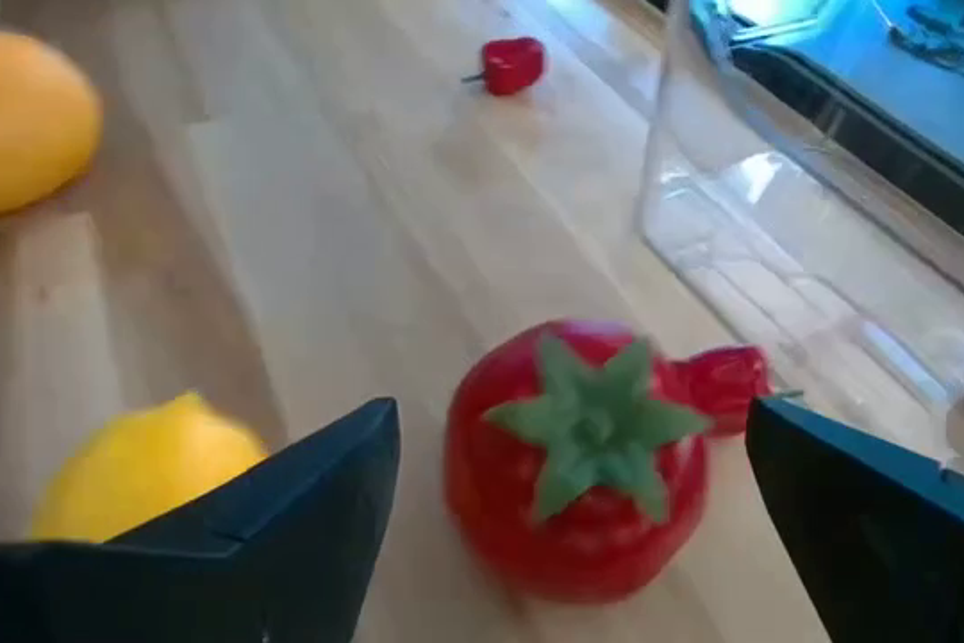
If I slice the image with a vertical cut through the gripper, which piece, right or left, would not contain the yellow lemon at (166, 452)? Right.
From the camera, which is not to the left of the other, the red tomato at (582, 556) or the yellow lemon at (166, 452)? The red tomato.
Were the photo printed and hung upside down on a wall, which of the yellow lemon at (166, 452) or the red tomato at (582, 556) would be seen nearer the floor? The yellow lemon.
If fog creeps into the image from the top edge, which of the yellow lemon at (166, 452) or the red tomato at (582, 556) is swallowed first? The yellow lemon.
